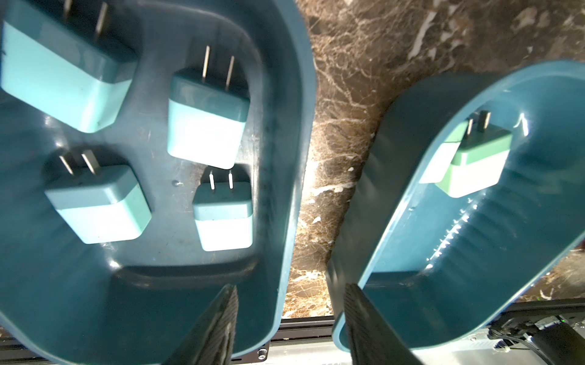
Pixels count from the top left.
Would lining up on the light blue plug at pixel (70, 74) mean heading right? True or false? False
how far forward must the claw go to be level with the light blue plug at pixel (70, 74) 43 mm
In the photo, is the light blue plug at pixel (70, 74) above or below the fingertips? Above
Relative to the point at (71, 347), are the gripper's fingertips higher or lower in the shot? Higher
